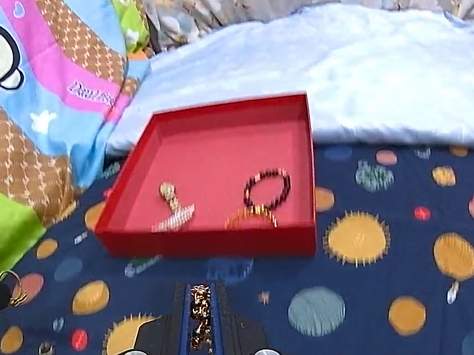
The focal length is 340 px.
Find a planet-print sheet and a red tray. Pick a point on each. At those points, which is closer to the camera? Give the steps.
Planet-print sheet: at (448, 290), depth: about 24.2 cm
Red tray: at (206, 151), depth: about 49.2 cm
Depths: 24.2 < 49.2
Closer: planet-print sheet
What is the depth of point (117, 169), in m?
0.598
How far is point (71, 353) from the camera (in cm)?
29.7
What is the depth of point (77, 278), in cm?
38.3
